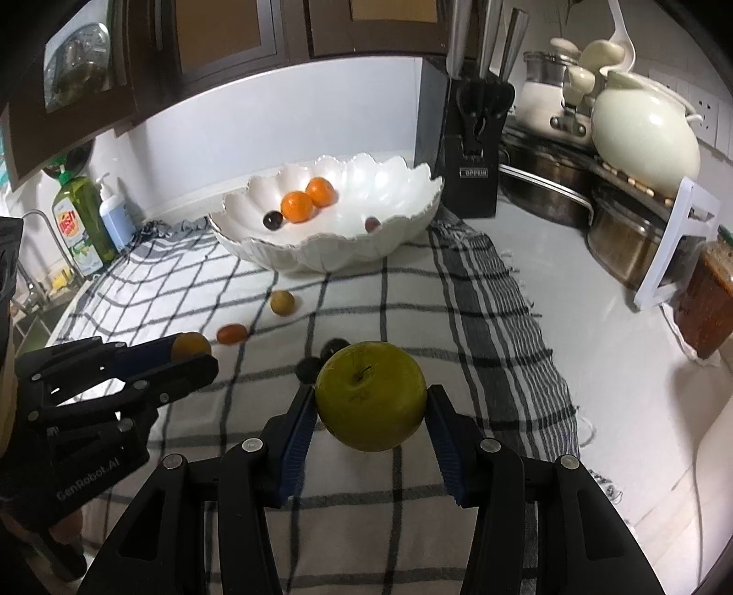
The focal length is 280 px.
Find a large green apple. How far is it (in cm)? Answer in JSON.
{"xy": [370, 387], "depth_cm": 10.2}
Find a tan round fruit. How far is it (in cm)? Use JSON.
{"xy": [283, 300], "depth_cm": 24.5}
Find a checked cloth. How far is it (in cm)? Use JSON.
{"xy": [367, 523], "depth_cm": 12.8}
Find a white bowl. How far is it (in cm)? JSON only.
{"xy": [393, 193], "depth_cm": 37.5}
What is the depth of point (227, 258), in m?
0.34
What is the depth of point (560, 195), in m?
0.30
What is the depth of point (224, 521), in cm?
4.5
